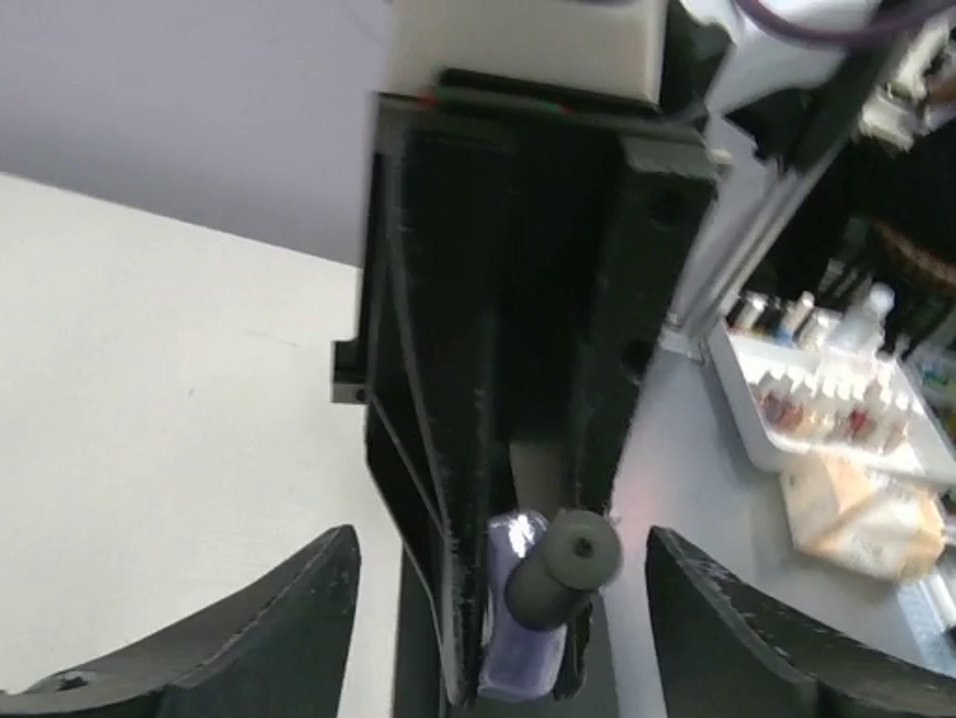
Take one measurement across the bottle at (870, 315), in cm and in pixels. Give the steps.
Physical size ≈ 8.7 cm
Edge pixels: (847, 351), (889, 287)
Size in the image = √((889 − 847)² + (351 − 287)²) = 77 px
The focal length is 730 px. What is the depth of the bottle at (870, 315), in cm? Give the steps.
Distance = focal length × physical size ÷ size in the image = 730 × 8.7 ÷ 77 = 82.5 cm
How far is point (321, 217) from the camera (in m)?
0.78
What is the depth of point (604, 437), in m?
0.17
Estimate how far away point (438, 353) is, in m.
0.16
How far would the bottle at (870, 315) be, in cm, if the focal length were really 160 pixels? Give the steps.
Distance = focal length × physical size ÷ size in the image = 160 × 8.7 ÷ 77 = 18.1 cm
